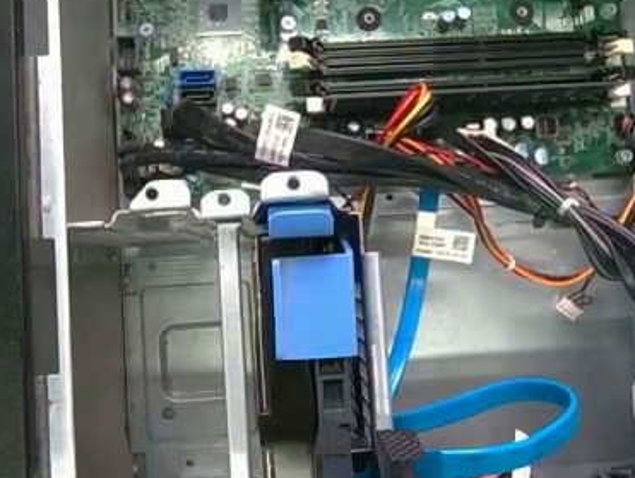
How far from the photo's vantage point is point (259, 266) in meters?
0.178

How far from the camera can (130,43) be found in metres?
0.310

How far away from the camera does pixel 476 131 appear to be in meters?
0.296

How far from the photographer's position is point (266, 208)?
0.176 metres

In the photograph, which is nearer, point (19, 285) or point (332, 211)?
point (19, 285)

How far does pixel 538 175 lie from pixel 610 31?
0.362 feet

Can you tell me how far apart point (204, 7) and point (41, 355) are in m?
0.208

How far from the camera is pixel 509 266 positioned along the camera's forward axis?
31.3 centimetres

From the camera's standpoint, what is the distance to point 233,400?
175 millimetres

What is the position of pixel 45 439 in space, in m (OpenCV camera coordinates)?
(-0.063, 0.046, 0.159)

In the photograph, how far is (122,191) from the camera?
1.022ft

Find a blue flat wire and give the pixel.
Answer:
(560, 427)

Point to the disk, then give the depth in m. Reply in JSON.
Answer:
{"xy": [310, 297], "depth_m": 0.175}

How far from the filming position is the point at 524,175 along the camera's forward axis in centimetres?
26.1

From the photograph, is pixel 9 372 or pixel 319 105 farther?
pixel 319 105

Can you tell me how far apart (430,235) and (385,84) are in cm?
7.9

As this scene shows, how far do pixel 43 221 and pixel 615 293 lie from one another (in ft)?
0.908

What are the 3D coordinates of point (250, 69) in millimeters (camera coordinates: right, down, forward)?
(-31, -80, 316)

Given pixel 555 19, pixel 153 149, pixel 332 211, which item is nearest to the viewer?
pixel 332 211
